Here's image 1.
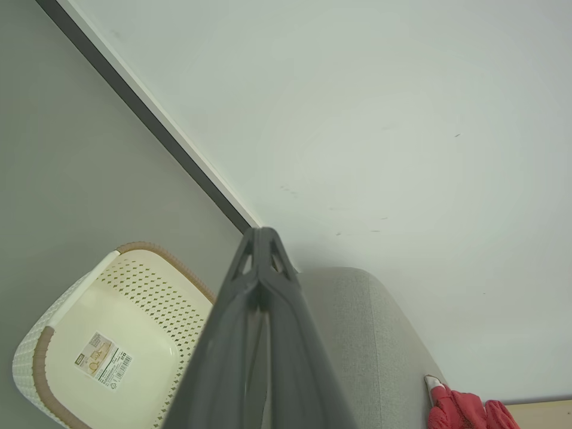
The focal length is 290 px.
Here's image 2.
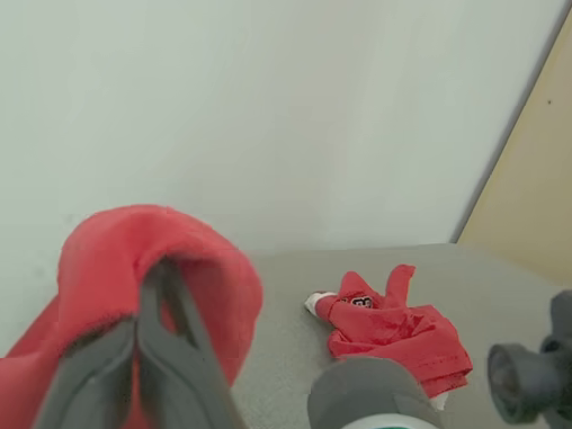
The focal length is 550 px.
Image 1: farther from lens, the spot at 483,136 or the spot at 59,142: spot at 483,136
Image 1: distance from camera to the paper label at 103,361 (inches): 17.0
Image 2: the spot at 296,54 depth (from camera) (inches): 38.4
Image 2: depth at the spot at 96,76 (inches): 28.0
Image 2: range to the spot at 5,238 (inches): 27.3
